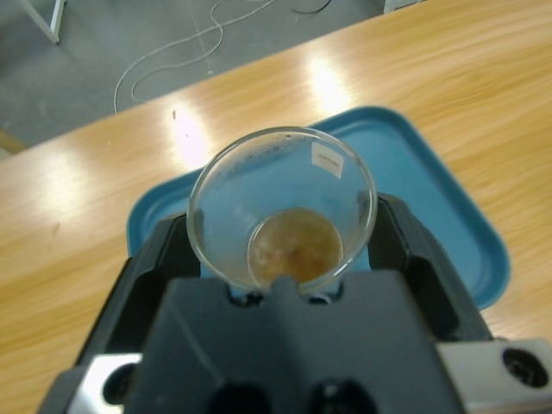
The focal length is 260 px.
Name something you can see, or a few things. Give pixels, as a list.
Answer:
- coffee [295,247]
- tumbler [282,207]

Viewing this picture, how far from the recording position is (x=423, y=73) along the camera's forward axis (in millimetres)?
232

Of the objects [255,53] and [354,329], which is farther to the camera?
[255,53]

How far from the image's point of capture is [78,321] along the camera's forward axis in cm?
19.3

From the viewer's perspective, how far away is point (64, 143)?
27.1 cm

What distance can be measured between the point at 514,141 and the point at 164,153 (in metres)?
0.29

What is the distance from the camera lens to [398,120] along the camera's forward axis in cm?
20.8

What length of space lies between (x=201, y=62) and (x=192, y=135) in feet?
5.15

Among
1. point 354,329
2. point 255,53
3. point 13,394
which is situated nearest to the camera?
point 354,329

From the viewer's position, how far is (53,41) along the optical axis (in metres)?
1.93

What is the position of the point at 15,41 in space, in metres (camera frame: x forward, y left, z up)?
(2.088, 2.337, 1.599)

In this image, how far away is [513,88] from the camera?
21.2 cm

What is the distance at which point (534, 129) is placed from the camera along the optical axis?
0.19 meters

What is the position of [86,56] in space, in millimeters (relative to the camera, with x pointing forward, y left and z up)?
(1763, 1374, 1178)

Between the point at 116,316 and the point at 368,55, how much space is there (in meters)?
0.29

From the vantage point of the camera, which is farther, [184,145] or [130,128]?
[130,128]

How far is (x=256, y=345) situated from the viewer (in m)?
0.05

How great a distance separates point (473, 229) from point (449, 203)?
0.02m
